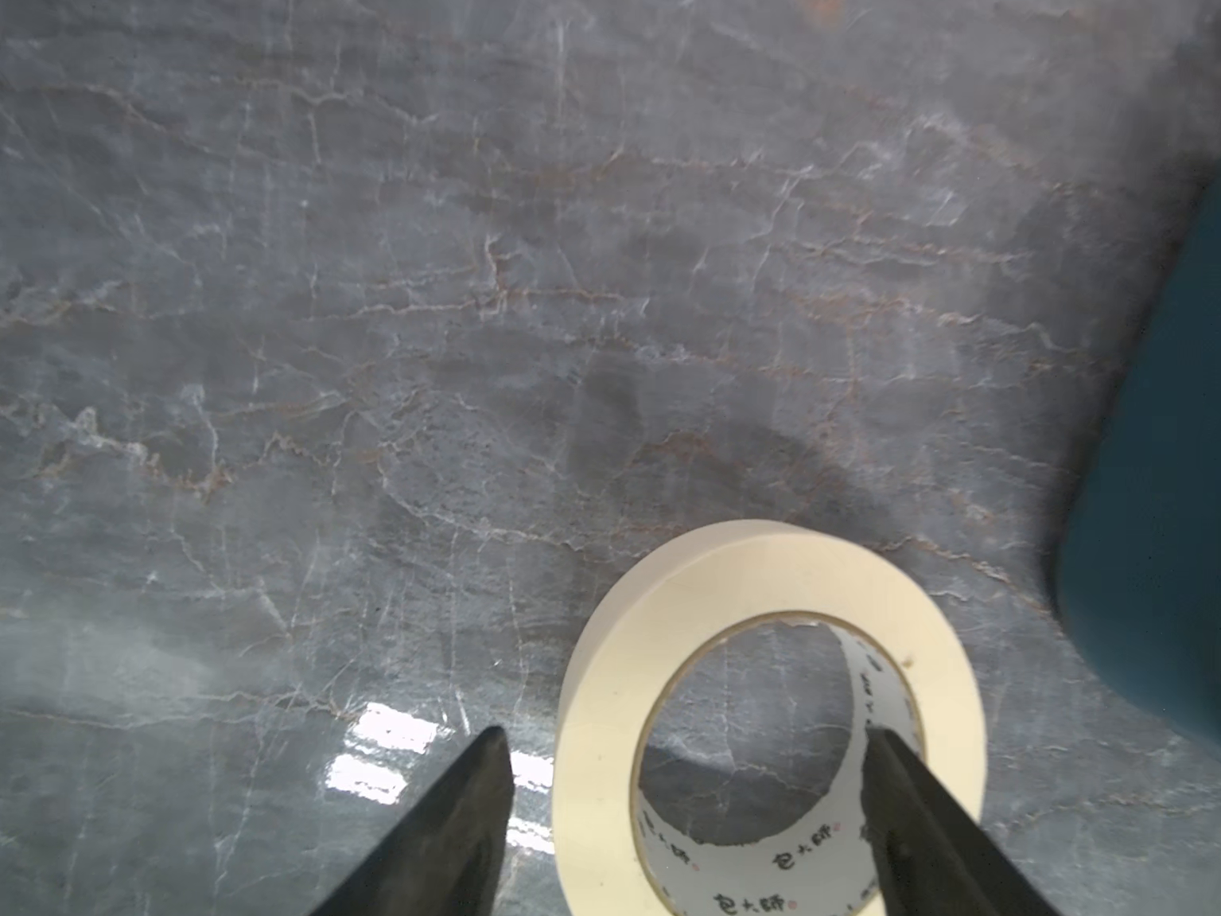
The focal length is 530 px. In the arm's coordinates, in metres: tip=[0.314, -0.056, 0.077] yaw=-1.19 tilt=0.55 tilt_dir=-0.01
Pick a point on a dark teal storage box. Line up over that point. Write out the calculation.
Dark teal storage box: pixel (1195, 478)
Where the gripper would land: (648, 681)
Error right in the picture ≈ 0.150 m
Error up in the picture ≈ 0.046 m
Picture right, in the arm's axes = (cos(yaw), sin(yaw)) = (cos(-1.19), sin(-1.19)) = (0.372, -0.928)
Picture up, in the arm's axes = (-sin(yaw), cos(yaw)) = (0.928, 0.372)
Move = error right × picture right + error up × picture up = 0.150 × (0.372, -0.928) + 0.046 × (0.928, 0.372) = (0.098, -0.122) m
New position = tip + move = (0.314, -0.056) + (0.098, -0.122) = (0.412, -0.178) m
Length of the move = √(0.098² + (-0.122)²) = 0.156 m
Lined up before the move (within 0.02 m)? 0.156 ≥ 0.02, so no
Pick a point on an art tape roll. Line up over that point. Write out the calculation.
Art tape roll: pixel (649, 883)
Where the gripper would land: (648, 681)
Error right in the picture ≈ -0.001 m
Error up in the picture ≈ -0.047 m
Picture right, in the arm's axes = (cos(yaw), sin(yaw)) = (cos(-1.19), sin(-1.19)) = (0.372, -0.928)
Picture up, in the arm's axes = (-sin(yaw), cos(yaw)) = (0.928, 0.372)
Move = error right × picture right + error up × picture up = -0.001 × (0.372, -0.928) + (-0.047) × (0.928, 0.372) = (-0.044, -0.017) m
New position = tip + move = (0.314, -0.056) + (-0.044, -0.017) = (0.270, -0.073) m
Length of the move = √((-0.044)² + (-0.017)²) = 0.047 m
Lined up before the move (within 0.02 m)? 0.047 ≥ 0.02, so no
